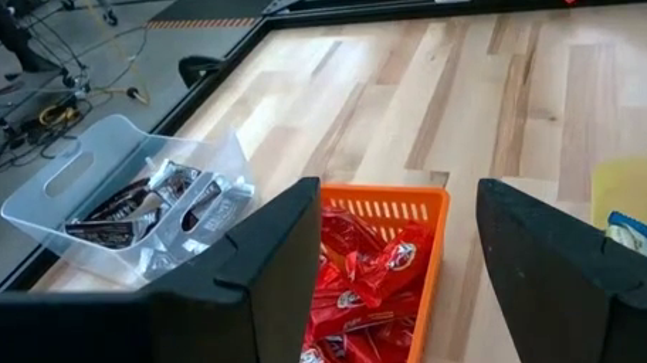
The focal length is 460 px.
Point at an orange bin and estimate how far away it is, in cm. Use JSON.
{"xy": [390, 206], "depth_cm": 33.0}
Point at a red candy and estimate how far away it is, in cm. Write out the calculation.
Location: (380, 275)
Edge pixels: (350, 286), (431, 247)
Span in pixels = √((431 − 350)² + (286 − 247)²) = 90 px
Physical span ≈ 5.7 cm
Depth = focal length × physical span ÷ span in pixels = 460 × 5.7 ÷ 90 = 29.1 cm
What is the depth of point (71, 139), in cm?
265.5
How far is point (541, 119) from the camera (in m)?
0.420
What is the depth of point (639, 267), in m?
0.065
